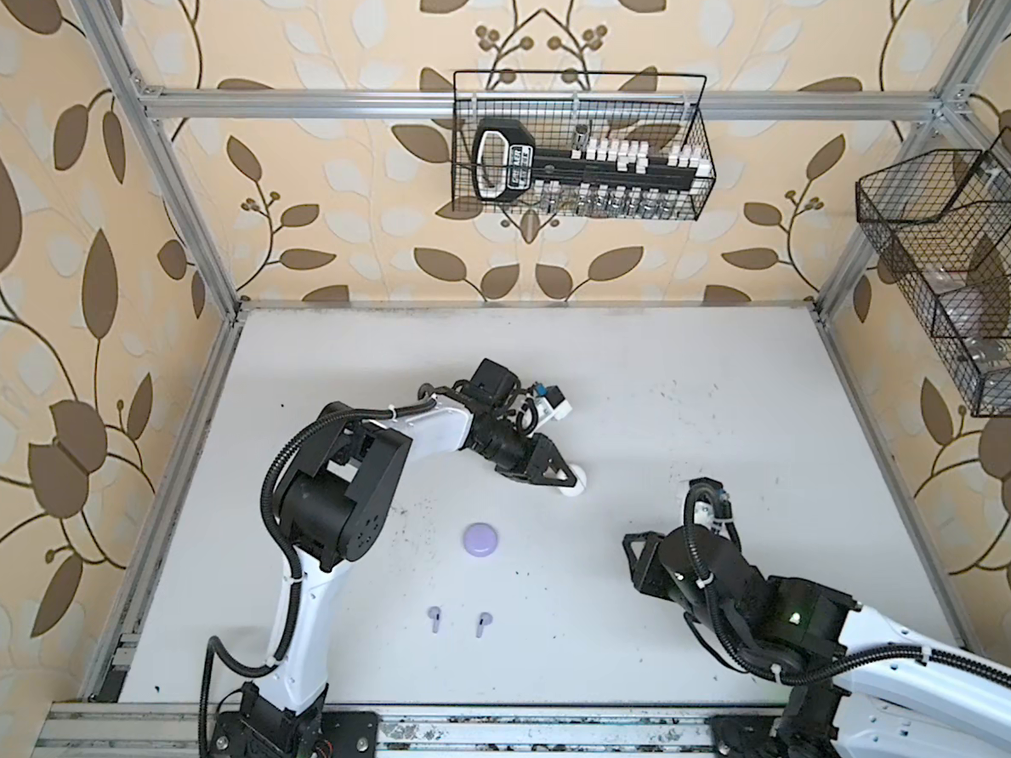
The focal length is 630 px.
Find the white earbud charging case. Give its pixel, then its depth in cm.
(579, 487), 92.9 cm
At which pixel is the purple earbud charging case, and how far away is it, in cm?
(477, 538), 91.7 cm
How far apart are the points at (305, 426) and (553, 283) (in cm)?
78.5
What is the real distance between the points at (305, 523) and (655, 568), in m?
0.385
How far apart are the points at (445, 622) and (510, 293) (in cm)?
64.1
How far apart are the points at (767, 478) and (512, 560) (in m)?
0.425
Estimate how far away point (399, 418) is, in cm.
65.1
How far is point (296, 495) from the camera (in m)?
0.579
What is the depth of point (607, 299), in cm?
124.4
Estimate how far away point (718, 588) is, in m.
0.585
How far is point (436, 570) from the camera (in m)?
0.904
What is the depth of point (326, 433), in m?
0.593
